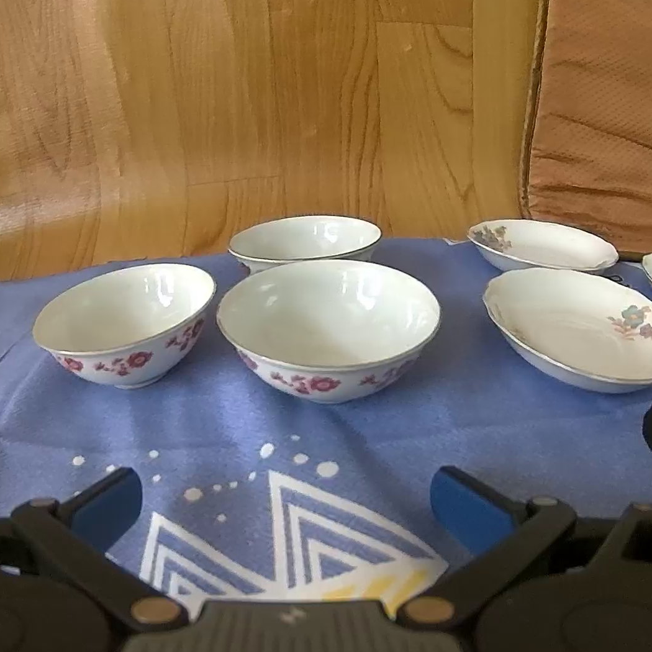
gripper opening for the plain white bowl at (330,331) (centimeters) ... 8.3
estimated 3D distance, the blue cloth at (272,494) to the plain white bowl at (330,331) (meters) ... 0.086
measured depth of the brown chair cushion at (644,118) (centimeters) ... 31.0
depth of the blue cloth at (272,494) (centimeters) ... 15.7
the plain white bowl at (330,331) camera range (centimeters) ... 21.4
